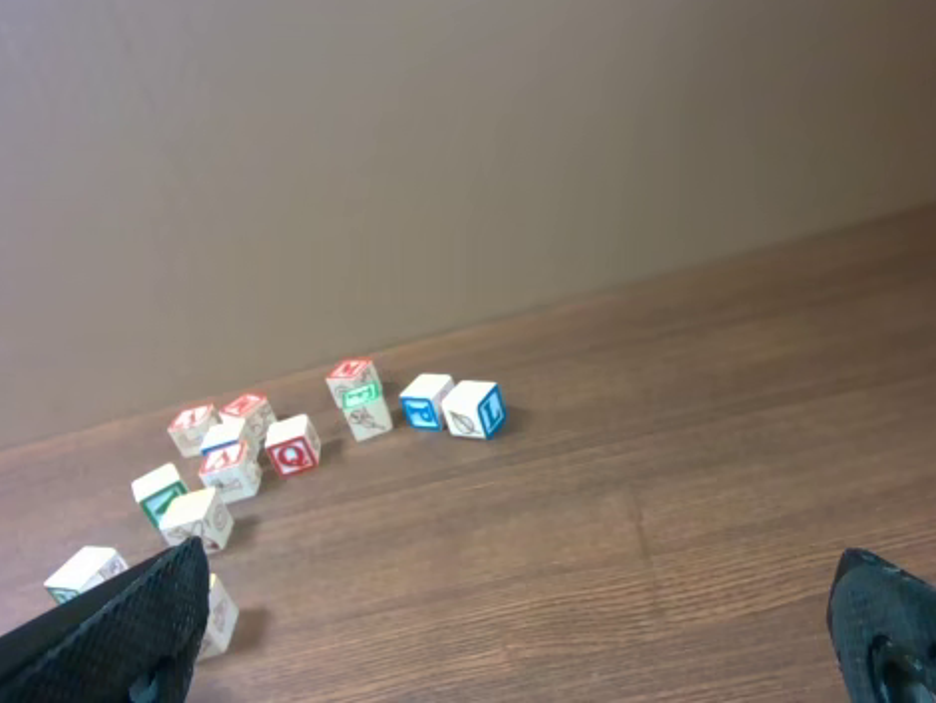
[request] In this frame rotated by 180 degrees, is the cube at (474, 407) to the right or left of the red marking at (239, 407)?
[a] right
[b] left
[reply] [b]
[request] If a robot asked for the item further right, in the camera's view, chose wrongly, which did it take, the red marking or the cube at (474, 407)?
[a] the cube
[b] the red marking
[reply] [b]
